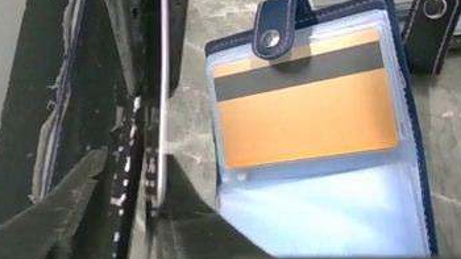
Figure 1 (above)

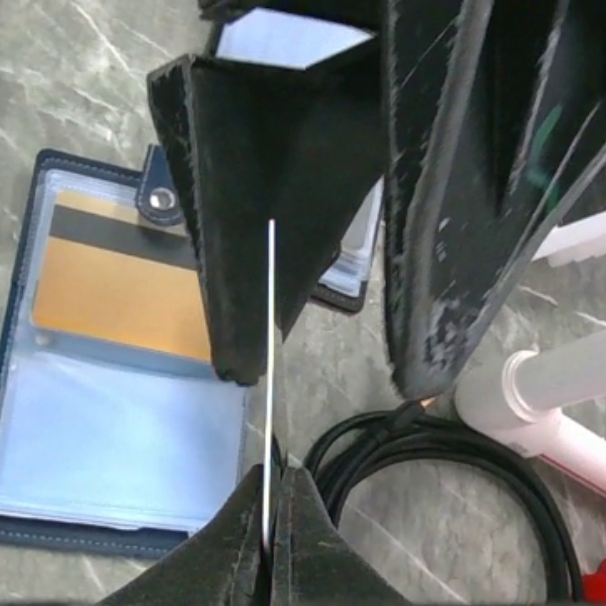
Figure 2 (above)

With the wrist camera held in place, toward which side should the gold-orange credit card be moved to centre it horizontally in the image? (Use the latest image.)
Right.
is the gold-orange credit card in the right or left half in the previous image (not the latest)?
Right.
